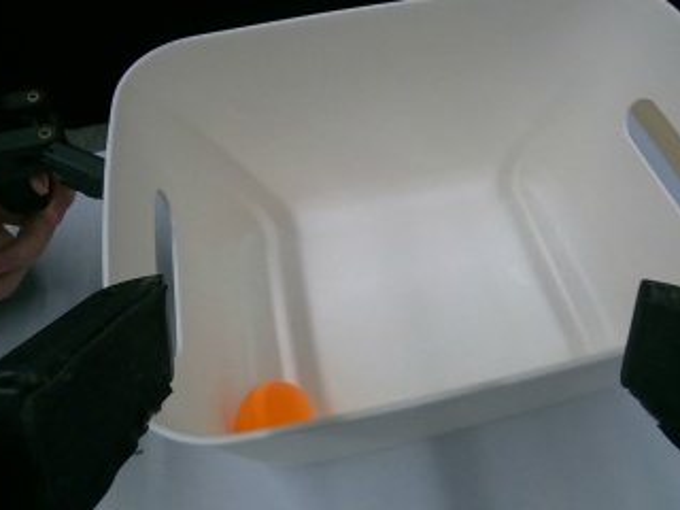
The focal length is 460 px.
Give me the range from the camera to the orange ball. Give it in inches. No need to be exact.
Approximately 10 inches.

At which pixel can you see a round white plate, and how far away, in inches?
I don't see any round white plate in this image.

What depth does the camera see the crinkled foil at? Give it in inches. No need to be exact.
I can't tell, because I don't see any crinkled foil.

